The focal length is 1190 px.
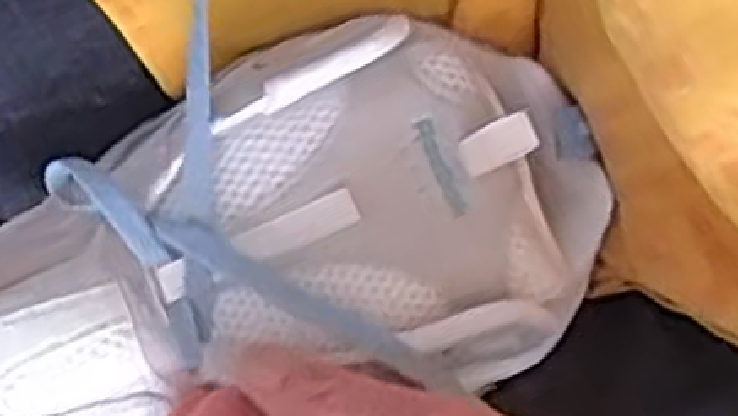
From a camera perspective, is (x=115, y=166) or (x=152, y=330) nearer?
(x=152, y=330)

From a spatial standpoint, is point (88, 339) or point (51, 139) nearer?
point (88, 339)

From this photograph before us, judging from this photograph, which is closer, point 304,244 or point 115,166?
point 304,244

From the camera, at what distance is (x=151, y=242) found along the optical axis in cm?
33.8

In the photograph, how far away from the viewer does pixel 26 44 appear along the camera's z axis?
0.363 meters

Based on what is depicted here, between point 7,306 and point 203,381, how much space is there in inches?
2.36

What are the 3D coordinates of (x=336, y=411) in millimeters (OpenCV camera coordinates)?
(-8, 49, 294)

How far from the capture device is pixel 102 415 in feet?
1.134

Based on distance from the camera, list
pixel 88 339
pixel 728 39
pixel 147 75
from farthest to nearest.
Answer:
1. pixel 147 75
2. pixel 88 339
3. pixel 728 39

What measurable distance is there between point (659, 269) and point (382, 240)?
92 mm

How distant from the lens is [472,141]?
1.126ft

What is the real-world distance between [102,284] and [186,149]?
46 mm

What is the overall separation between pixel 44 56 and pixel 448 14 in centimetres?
13.3

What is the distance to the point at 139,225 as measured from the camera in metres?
0.339

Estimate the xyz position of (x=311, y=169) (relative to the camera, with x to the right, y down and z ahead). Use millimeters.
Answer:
(-17, -11, 341)

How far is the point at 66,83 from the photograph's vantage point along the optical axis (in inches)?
14.48

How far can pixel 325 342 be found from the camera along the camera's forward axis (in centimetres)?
33.6

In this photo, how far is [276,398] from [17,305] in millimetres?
81

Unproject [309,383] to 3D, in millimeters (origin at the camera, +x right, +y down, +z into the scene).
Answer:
(-15, 44, 303)

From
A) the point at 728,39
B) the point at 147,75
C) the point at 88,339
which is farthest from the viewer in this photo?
the point at 147,75

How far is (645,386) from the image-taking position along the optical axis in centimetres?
37.1

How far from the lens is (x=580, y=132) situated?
37.3 cm

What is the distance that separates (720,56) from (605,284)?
0.484 ft
